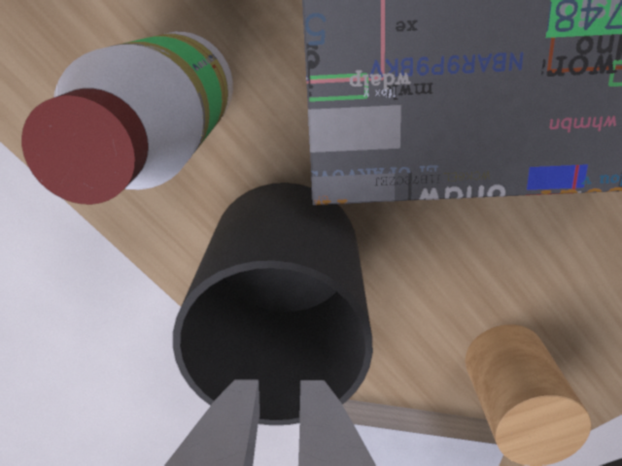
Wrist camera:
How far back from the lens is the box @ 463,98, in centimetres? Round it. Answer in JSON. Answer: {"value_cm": 20}
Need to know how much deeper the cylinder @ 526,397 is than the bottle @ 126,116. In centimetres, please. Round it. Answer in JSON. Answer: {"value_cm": 11}
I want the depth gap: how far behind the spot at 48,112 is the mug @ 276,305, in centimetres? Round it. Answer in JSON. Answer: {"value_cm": 16}
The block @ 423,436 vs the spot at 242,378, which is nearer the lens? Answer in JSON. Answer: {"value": "spot at 242,378"}
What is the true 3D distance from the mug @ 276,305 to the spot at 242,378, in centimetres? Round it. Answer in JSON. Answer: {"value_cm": 6}
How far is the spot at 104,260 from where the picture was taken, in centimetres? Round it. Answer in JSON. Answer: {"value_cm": 29}
